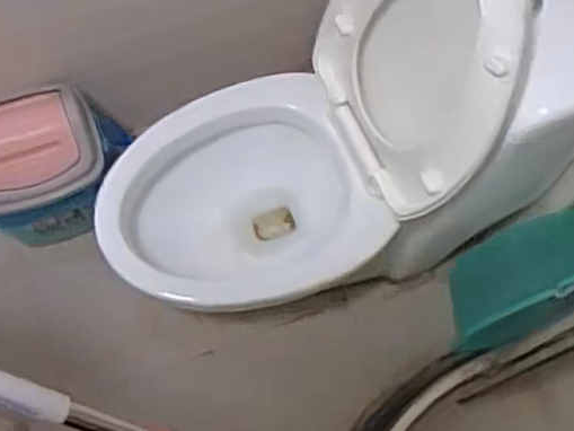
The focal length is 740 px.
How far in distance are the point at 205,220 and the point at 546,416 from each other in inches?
29.49

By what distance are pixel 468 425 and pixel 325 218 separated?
1.608 ft

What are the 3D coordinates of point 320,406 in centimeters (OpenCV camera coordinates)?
(6.6, 37.4, 145.6)

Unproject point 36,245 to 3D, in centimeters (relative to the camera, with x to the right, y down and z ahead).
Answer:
(-53.8, 6.4, 159.4)

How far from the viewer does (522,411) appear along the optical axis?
142.2 cm

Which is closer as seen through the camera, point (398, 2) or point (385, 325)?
point (398, 2)

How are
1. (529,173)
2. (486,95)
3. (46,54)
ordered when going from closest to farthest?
(486,95), (529,173), (46,54)

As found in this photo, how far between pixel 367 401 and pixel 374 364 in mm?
71

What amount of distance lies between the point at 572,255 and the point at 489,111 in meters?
0.328

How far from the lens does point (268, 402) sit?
146.8cm

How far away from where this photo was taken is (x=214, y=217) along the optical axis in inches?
58.20

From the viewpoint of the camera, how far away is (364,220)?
1210mm

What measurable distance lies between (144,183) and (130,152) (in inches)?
2.19

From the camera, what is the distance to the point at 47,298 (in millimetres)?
1545

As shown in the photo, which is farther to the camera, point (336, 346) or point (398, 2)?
point (336, 346)

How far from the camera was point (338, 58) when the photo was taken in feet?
4.030

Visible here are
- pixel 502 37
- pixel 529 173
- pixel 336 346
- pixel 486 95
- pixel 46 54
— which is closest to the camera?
pixel 502 37

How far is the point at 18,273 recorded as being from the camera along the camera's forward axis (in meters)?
1.560

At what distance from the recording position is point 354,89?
1.202m

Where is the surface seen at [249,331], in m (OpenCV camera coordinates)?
(-0.077, 0.240, 1.544)

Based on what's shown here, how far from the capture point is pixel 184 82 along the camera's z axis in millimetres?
1614

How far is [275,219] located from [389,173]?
0.374 metres

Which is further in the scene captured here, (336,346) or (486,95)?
(336,346)
